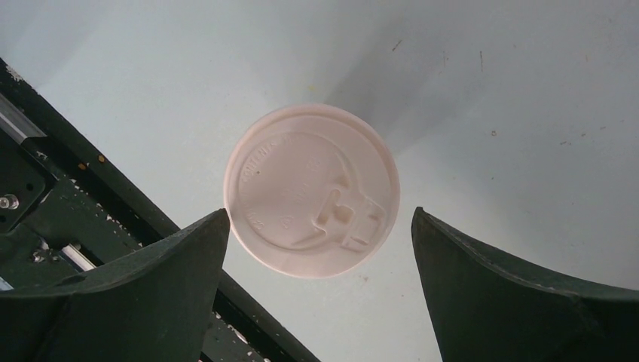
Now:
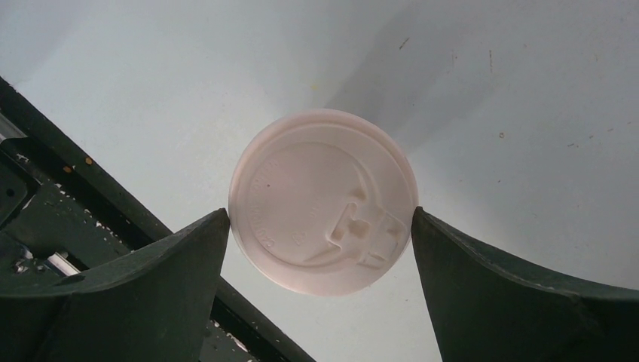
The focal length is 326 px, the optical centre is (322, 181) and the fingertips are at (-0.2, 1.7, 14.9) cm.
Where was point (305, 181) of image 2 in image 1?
[292, 169]
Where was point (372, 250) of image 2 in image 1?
[354, 234]
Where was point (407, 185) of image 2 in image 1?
[386, 172]
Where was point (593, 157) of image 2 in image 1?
[586, 155]
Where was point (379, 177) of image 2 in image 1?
[361, 166]
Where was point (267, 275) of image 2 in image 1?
[257, 258]
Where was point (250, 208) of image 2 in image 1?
[241, 193]
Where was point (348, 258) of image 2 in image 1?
[332, 241]
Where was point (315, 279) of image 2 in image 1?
[302, 262]
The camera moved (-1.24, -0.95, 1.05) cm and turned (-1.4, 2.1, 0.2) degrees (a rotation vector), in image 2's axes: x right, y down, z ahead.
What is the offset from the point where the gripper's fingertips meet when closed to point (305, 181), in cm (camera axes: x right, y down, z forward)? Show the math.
In image 1: (292, 169)
Lens distortion: small
Without the rotation = (292, 169) rotated by (1.4, -2.1, -0.2) degrees = (280, 161)
Parallax in x = 280 - 305 = -25 px
Pixels from centre = 280 - 322 = -42 px
Depth = (focal length * move right - pixels from centre * move ahead) / parallax = (326 * (-1.24) - (-42) * 1.05) / (-25) = (-404.24 - (-44.1)) / (-25) = -360.14 / (-25) = 14.4 cm
Right of the camera = (x - centre x) * depth / focal length = (305 - 322) * 14.4 / 326 = -0.8 cm
Down from the camera = (y - centre y) * depth / focal length = (181 - 181) * 14.4 / 326 = 0.0 cm
From the fingertips = (right, down, depth) - fingertips = (-0.8, 0.0, 14.4) - (-0.2, 1.7, 14.9) = (-0.6, -1.7, -0.5) cm
Between the fingers? maybe
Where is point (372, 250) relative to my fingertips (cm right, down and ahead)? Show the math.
In image 1: (354, 234)
Lens distortion: small
Without the rotation = (354, 234) rotated by (1.4, -2.1, -0.2) degrees = (342, 226)
Parallax in x = 342 - 372 = -30 px
Pixels from centre = 342 - 322 = 20 px
Depth = (focal length * move right - pixels from centre * move ahead) / parallax = (326 * (-1.24) - 20 * 1.05) / (-30) = (-404.24 - 21) / (-30) = -425.24 / (-30) = 14.2 cm
Right of the camera = (x - centre x) * depth / focal length = (372 - 322) * 14.2 / 326 = 2.2 cm
Down from the camera = (y - centre y) * depth / focal length = (250 - 181) * 14.2 / 326 = 3.0 cm
From the fingertips = (right, down, depth) - fingertips = (2.2, 3.0, 14.2) - (-0.2, 1.7, 14.9) = (2.4, 1.3, -0.7) cm
Between the fingers? maybe
